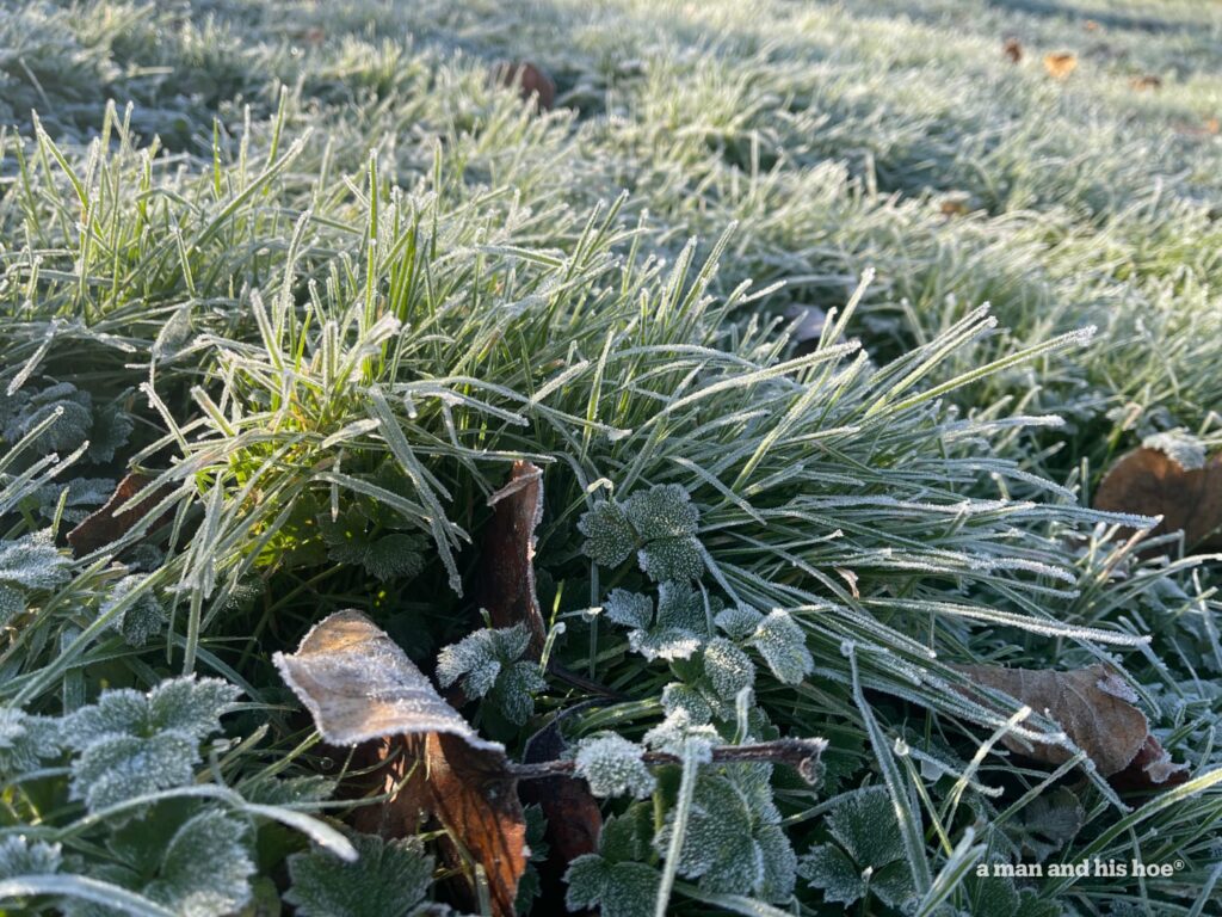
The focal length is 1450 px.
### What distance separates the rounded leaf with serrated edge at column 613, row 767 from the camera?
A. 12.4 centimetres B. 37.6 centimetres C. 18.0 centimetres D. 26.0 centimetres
D. 26.0 centimetres

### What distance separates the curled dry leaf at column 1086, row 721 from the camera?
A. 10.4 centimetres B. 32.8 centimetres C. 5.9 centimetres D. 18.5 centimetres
B. 32.8 centimetres

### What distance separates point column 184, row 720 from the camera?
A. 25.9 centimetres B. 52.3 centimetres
A. 25.9 centimetres

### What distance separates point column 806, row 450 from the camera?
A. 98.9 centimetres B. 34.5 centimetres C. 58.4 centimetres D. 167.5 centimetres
B. 34.5 centimetres

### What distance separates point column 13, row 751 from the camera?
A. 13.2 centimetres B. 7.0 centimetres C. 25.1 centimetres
C. 25.1 centimetres

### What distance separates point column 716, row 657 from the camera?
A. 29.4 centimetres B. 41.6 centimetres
A. 29.4 centimetres

